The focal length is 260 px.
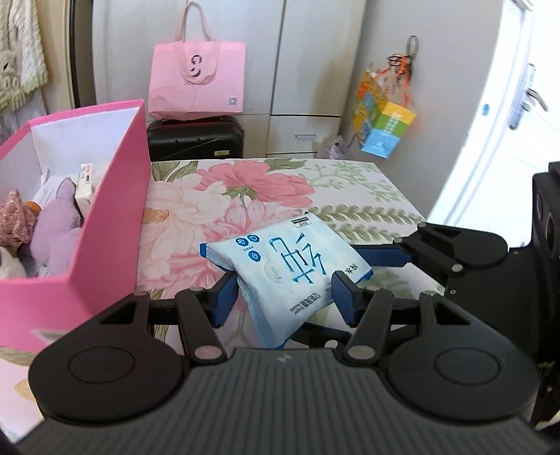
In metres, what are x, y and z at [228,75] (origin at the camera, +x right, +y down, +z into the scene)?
(-0.179, -0.459, 0.752)

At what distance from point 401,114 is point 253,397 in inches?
31.62

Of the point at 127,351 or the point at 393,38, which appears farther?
the point at 393,38

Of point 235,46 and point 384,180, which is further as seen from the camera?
point 235,46

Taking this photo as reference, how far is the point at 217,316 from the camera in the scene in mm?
107

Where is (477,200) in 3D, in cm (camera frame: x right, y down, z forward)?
(63.7, -5.2, 68.3)

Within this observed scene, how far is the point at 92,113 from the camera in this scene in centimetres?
26.7

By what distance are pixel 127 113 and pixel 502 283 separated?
42.0 centimetres

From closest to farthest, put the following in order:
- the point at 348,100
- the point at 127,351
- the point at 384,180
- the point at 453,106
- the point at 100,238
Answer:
the point at 127,351 < the point at 100,238 < the point at 384,180 < the point at 453,106 < the point at 348,100

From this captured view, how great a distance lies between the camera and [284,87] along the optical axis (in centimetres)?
96.6

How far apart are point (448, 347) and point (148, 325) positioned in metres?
0.089

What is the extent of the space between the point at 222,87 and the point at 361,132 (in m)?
0.480

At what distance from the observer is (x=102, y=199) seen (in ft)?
0.476

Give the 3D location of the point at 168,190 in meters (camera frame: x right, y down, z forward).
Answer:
(-0.153, -0.034, 0.325)

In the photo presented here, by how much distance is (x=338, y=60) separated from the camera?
3.099 ft

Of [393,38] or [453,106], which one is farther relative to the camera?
[393,38]

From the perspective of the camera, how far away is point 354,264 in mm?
186

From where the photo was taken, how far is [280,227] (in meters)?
0.184

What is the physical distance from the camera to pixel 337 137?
114.9 centimetres

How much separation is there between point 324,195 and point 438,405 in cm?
33.9

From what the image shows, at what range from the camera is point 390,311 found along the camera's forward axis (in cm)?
8.5

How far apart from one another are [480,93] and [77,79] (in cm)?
142.5

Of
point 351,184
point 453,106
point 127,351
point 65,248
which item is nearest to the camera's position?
point 127,351
